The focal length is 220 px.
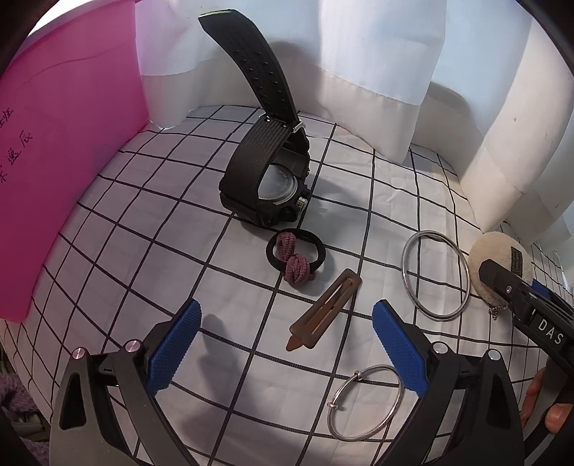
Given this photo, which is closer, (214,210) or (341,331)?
(341,331)

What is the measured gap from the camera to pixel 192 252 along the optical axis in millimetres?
135

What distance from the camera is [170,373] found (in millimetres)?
68

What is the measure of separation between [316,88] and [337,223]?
0.16 m

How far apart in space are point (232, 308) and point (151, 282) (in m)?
0.06

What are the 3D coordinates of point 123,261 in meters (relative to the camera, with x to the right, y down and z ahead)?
(-0.119, 0.016, 0.127)

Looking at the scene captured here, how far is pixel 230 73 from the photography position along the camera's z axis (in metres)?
0.20

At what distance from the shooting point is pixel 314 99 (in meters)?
0.21

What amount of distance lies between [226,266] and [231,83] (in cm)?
22.2

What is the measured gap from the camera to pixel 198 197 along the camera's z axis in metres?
0.16

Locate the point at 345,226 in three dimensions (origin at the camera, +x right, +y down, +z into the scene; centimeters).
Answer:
(4.1, -1.0, 15.2)

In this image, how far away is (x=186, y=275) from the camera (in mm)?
127

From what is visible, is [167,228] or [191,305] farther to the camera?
[167,228]

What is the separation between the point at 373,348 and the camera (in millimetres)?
112

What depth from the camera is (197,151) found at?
0.18 meters

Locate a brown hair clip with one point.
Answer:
(325, 310)

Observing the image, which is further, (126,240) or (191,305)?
(126,240)

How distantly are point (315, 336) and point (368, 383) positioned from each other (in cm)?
5.7

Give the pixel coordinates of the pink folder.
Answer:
(65, 151)
